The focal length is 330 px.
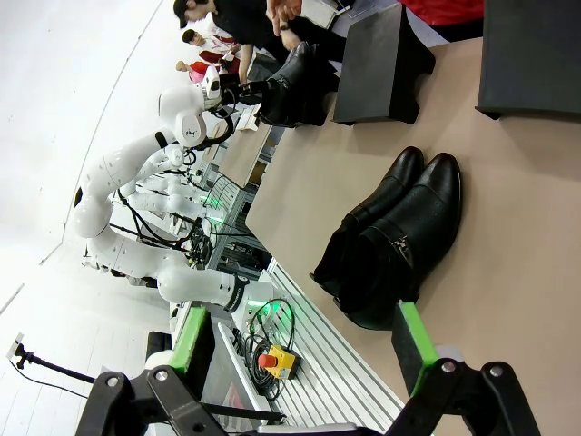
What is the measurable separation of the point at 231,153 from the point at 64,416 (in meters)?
2.451

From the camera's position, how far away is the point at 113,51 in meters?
3.491

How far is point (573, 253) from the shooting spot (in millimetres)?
251

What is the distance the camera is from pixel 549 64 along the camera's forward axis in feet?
0.826

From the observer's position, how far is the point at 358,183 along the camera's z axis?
0.668m

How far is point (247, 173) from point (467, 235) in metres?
1.642

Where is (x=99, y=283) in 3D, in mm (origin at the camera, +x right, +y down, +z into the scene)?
(-2368, 734, 3547)

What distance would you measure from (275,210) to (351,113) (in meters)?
0.440

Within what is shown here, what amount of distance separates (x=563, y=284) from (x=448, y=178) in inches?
8.45

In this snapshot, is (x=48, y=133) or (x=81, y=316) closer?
(x=81, y=316)

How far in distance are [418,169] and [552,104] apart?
249 mm

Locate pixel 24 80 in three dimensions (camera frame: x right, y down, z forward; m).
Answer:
(-3.534, -1.910, 3.014)

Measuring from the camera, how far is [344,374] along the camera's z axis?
26.99 inches

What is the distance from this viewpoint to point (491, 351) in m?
0.304

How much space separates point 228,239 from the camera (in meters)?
2.071

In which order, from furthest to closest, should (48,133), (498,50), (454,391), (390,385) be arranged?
(48,133)
(390,385)
(498,50)
(454,391)

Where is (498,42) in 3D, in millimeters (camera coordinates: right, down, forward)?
(269, -236, 319)

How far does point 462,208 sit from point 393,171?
0.133 m

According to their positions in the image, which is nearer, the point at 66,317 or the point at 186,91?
the point at 186,91

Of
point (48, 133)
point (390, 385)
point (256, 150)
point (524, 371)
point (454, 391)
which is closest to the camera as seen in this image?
point (454, 391)

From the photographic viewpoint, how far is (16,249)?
3.026 m

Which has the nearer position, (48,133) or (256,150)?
(256,150)

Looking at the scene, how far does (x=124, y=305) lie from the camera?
135.92 inches
